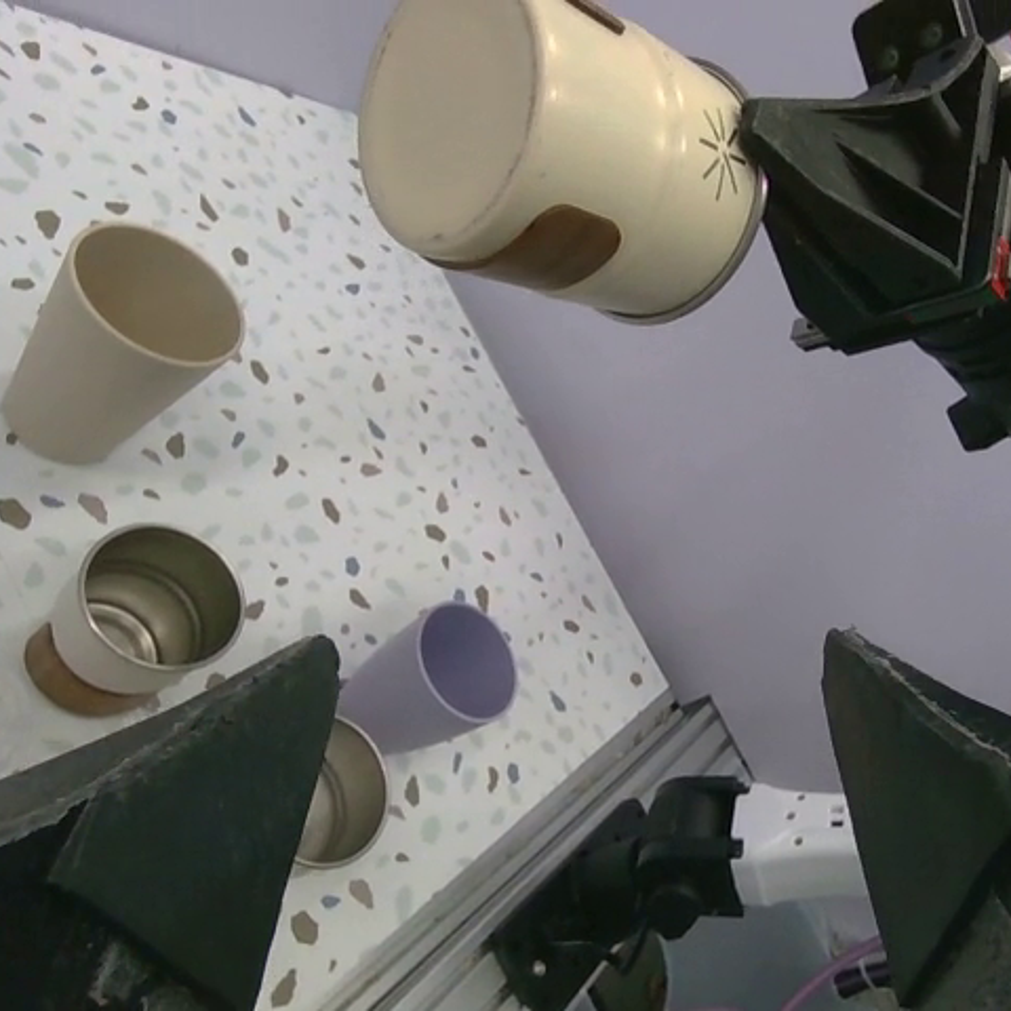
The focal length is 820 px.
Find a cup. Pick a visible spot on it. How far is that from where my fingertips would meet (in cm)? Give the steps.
Where the fingertips would meet: pixel (580, 648), depth ~ 14.8 cm
Cup: pixel (129, 352), depth ~ 39.2 cm
Forward = object depth - fingertip depth = 39.2 - 14.8 = 24.4 cm
Right of the fingertips ~ -23.1 cm
Down from the fingertips ~ -10.1 cm
Straight-line distance = sqrt(forward**2 + right**2 + down**2) = sqrt(24.4**2 + (-23.1)**2 + (-10.1)**2) = 35.1 cm
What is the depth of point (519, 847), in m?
0.592
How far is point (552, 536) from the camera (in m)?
0.808
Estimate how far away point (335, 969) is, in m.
0.452
